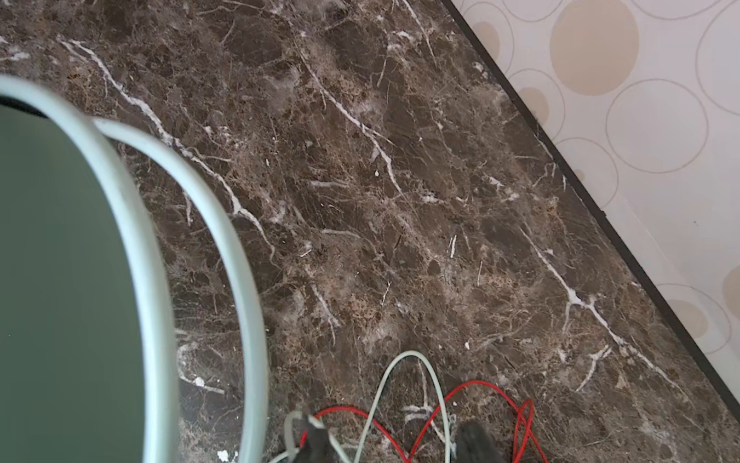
The depth of the surface at x=313, y=272 is 38.8 cm.
The surface at x=596, y=160 lies at roughly 46.8 cm from the camera.
The camera sees the surface at x=239, y=418 at a depth of 34.4 cm.
The surface at x=8, y=10 has a depth from the camera of 40.9 cm.
The depth of the surface at x=168, y=108 is 40.9 cm.
